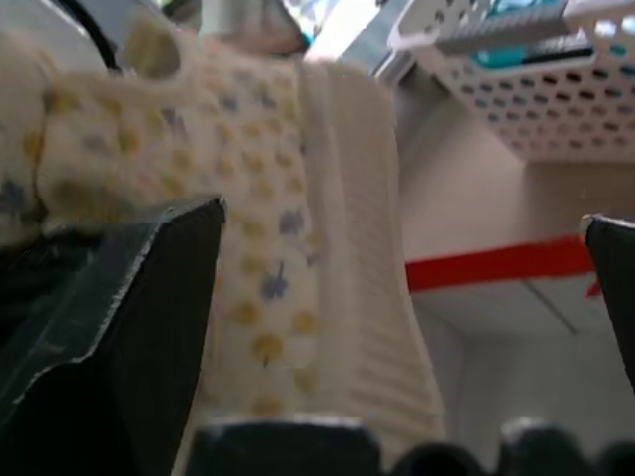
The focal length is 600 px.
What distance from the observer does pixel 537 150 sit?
382 mm

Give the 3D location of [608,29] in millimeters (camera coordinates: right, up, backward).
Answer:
(130, 93, -251)

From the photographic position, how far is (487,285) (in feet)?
0.969

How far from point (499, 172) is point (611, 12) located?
0.196 m

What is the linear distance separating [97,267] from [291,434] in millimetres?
34

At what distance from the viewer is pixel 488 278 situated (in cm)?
28.7

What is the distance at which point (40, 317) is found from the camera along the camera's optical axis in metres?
0.066

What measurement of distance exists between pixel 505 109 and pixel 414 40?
0.073 metres

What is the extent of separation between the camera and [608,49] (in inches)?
10.32

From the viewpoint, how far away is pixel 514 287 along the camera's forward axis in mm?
291

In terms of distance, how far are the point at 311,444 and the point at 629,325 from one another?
2.34 inches

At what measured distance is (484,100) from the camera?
36.0 cm

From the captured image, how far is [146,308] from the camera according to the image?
7.0 centimetres

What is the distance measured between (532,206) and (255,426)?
1.209 feet

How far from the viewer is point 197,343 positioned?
0.090 m

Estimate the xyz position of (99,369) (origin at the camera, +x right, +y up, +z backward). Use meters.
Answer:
(-0.021, -0.013, -0.061)

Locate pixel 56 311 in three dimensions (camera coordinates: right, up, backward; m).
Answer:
(-0.028, -0.008, -0.066)
